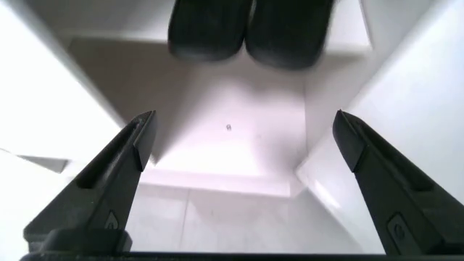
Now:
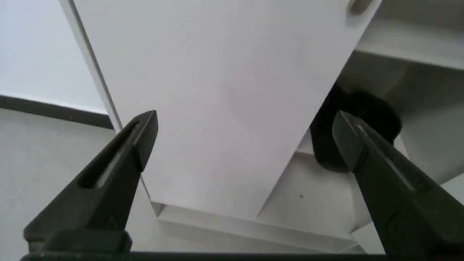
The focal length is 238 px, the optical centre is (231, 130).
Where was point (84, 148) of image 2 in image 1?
out of view
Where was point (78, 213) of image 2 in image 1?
on the gripper
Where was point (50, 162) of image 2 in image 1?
out of view
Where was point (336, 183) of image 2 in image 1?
[282, 107]
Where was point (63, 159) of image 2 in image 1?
out of view
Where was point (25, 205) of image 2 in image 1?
out of view
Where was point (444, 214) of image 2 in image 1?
on the gripper
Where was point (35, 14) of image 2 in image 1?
out of view
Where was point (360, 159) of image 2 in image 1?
on the gripper
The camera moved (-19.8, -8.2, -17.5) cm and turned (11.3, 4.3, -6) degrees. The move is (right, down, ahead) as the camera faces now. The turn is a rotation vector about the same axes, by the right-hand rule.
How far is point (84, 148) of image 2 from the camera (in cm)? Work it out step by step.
In image 1: out of view, so can't triangulate
Estimated depth ≈ 72.3 cm
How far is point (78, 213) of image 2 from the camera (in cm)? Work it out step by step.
In image 1: it moves with the camera, so can't triangulate
Estimated depth ≈ 6.5 cm
